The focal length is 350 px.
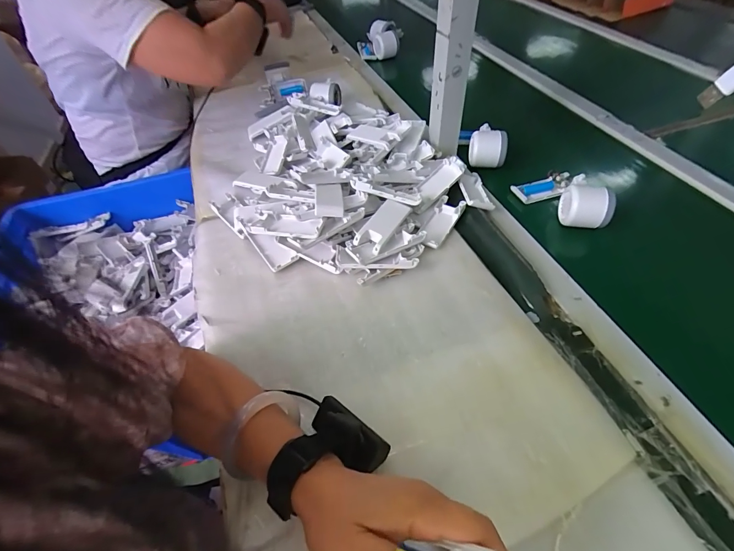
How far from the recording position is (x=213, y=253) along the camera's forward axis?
1.586 ft

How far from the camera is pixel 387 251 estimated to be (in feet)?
1.483

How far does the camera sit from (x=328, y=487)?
238 mm

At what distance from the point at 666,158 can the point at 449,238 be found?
432 millimetres

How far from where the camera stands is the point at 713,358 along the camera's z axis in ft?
2.215

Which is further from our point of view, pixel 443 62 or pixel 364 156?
pixel 364 156

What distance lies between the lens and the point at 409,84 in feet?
3.276

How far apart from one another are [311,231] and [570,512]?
1.281 feet

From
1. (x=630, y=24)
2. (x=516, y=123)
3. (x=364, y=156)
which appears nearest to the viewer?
(x=364, y=156)

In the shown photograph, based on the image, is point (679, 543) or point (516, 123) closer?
point (679, 543)

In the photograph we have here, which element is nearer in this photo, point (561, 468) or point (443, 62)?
point (561, 468)

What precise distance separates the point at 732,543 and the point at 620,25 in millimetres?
1335

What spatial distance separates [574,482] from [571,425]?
4.8 cm

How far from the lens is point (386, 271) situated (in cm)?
45.4

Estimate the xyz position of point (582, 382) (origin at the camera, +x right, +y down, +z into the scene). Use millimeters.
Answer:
(219, 109, 360)

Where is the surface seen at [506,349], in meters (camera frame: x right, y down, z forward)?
(0.151, 0.080, 0.383)

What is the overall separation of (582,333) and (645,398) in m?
0.081

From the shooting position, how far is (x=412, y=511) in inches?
8.15

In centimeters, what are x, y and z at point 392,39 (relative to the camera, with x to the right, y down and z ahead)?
(6.5, -60.9, 91.5)

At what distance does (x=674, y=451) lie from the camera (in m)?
0.320

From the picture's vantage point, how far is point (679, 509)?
0.959ft

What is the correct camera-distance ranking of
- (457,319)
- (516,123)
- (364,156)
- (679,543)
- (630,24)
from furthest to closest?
(630,24), (516,123), (364,156), (457,319), (679,543)

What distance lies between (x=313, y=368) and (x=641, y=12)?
55.46 inches
